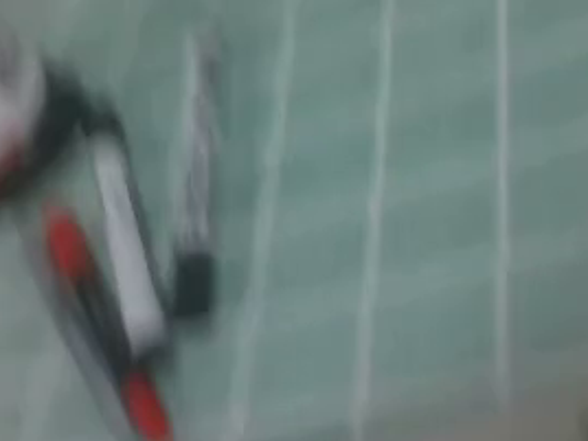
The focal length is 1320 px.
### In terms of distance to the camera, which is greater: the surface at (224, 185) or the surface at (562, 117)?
the surface at (224, 185)

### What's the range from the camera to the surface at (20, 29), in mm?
671mm

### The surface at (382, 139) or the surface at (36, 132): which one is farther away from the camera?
the surface at (36, 132)

